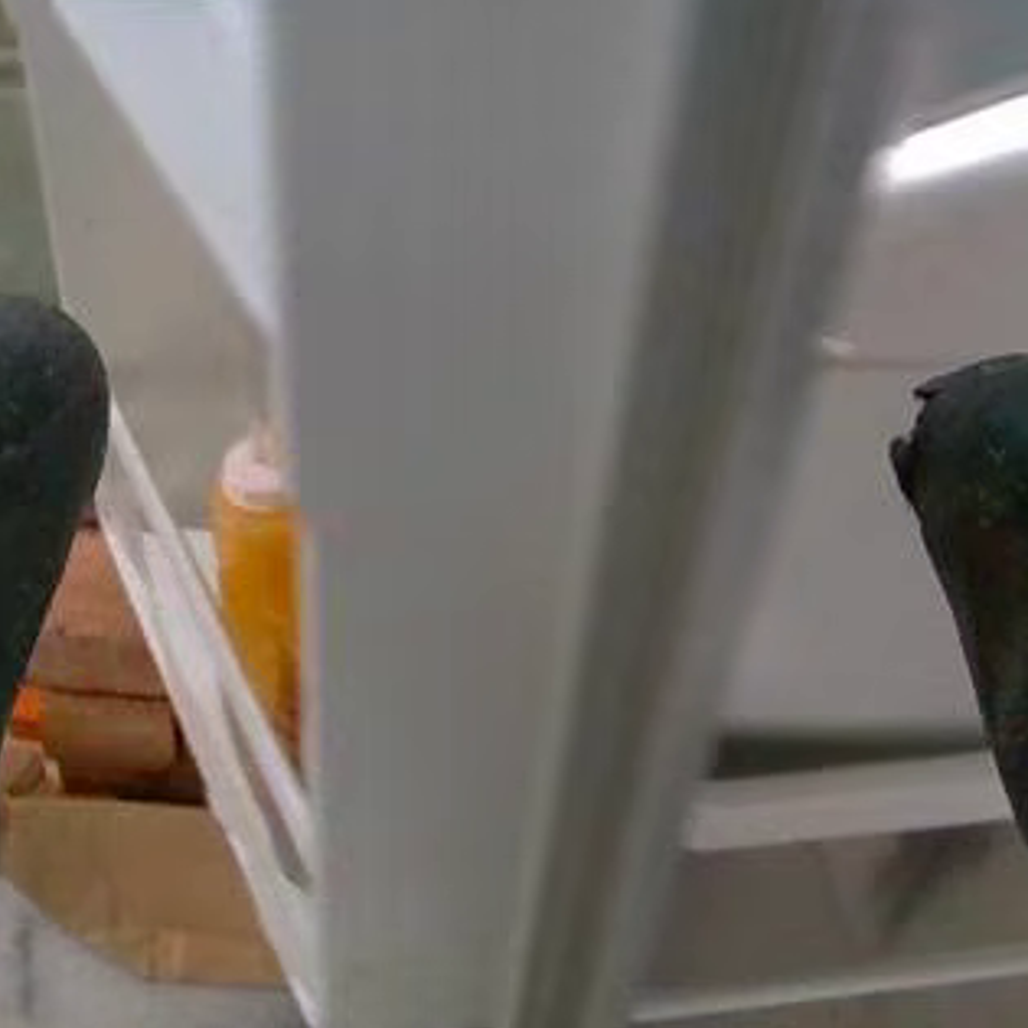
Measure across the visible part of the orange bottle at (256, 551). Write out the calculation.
True size ≈ 11.5 cm
Opposite edges: (256, 425), (256, 696)
Apparent size = 696 − 425 = 271 px
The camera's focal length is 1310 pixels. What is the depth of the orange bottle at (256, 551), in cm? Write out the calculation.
Depth = focal length × true size ÷ apparent size = 1310 × 11.5 ÷ 271 = 55.6 cm
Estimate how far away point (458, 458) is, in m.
0.320
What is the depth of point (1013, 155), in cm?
27.5
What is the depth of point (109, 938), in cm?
85.0
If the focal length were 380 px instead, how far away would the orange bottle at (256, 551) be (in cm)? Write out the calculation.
Depth = focal length × true size ÷ apparent size = 380 × 11.5 ÷ 271 = 16.1 cm
